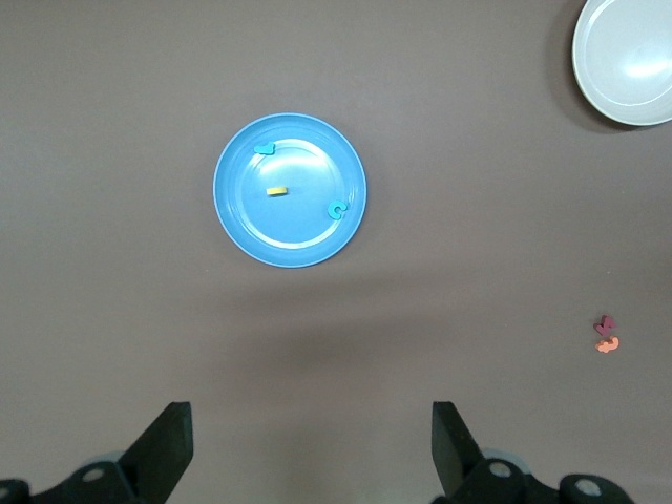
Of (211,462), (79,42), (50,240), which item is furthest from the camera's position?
(211,462)

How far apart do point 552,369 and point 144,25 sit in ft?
2.396

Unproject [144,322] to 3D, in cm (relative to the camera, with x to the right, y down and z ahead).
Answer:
(-27.4, 9.3, 56.9)

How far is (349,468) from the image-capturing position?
0.613m

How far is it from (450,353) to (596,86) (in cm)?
41.1

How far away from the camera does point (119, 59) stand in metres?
0.514

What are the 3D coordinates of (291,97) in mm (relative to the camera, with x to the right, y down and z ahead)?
(-62, -207, 528)

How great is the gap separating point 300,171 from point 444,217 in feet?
0.673

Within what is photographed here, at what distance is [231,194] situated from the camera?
533 millimetres

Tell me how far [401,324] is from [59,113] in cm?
53.5

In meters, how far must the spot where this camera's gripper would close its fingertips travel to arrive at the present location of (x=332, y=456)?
0.504

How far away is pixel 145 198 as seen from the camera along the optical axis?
1.779ft

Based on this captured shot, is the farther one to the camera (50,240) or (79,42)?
(50,240)

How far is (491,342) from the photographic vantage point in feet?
1.930

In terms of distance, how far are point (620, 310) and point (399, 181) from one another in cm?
37.6

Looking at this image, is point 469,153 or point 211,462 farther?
point 211,462

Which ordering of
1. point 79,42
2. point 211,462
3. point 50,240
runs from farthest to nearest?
point 211,462 > point 50,240 > point 79,42

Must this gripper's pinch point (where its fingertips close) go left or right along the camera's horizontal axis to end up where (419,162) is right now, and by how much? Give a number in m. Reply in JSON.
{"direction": "right", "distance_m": 0.118}

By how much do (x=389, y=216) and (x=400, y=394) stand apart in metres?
0.260

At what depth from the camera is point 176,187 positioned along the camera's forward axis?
1.776ft

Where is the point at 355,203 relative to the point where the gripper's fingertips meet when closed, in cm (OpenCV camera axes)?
(3.2, -13.2, 37.2)

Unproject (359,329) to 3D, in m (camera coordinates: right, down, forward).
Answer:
(0.029, 0.103, 0.579)

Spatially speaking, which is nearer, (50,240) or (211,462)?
(50,240)

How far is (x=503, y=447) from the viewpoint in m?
0.615

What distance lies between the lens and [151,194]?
0.542m

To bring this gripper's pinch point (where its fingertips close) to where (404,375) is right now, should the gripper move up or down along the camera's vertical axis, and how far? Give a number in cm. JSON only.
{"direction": "down", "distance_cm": 11.1}

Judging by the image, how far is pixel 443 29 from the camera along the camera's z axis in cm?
52.0
